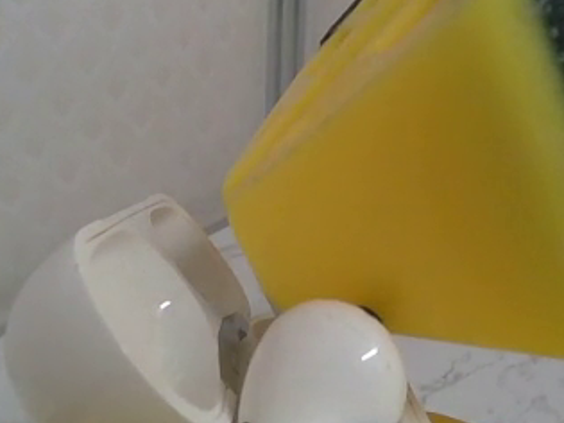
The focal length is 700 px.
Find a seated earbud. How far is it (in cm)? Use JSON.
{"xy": [326, 386], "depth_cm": 6.1}
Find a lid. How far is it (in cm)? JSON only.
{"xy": [128, 330], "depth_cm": 5.4}
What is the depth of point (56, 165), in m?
0.674
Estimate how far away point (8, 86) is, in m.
0.605
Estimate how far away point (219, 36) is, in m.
0.796
